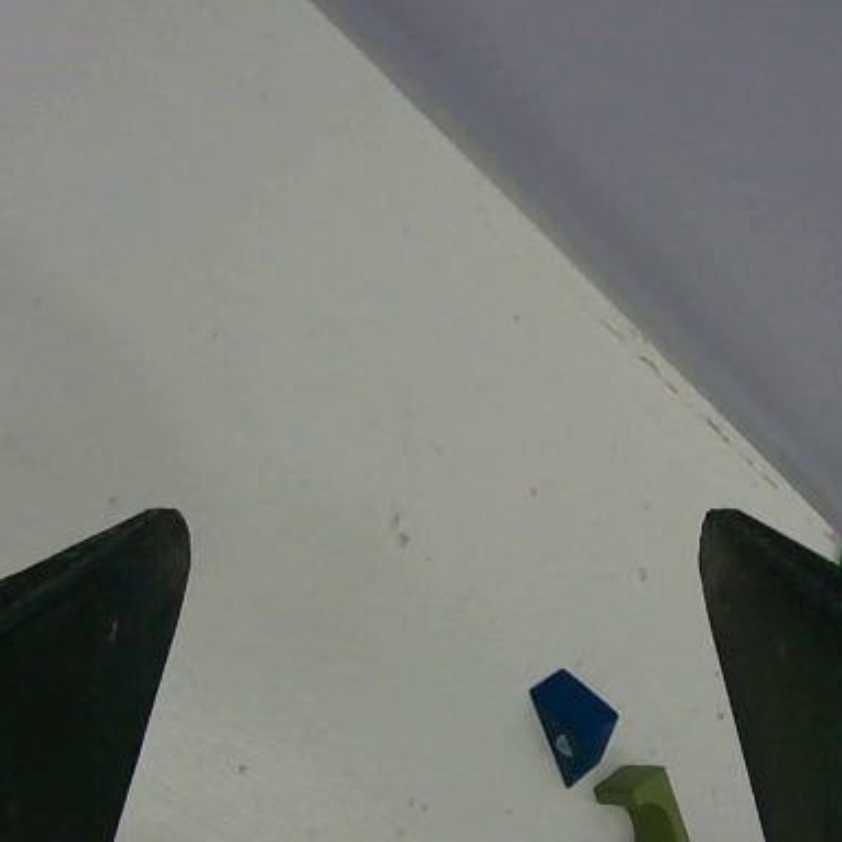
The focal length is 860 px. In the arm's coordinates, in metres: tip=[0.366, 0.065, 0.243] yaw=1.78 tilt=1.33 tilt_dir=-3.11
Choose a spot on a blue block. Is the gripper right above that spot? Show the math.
Blue block: pixel (579, 722)
Where the gripper would land: (77, 703)
Error right in the image ≈ 0.245 m
Error up in the image ≈ 0.008 m (measured parallel to the ground, though from here the point appears below the landing spot)
Image right, in the arm's axes = (cos(yaw), sin(yaw)) = (cos(1.78), sin(1.78)) = (-0.208, 0.978)
Image up, in the arm's axes = (-sin(yaw), cos(yaw)) = (-0.978, -0.208)
Move = error right · image right + error up · image up = 0.245 · (-0.208, 0.978) + 0.008 · (-0.978, -0.208) = (-0.059, 0.238) m
Target = tip + move = (0.366, 0.065) + (-0.059, 0.238) = (0.307, 0.303) m
Length of the move = √((-0.059)² + 0.238²) = 0.245 m
Lined up (within 0.02 m)? 0.245 ≥ 0.02, so no
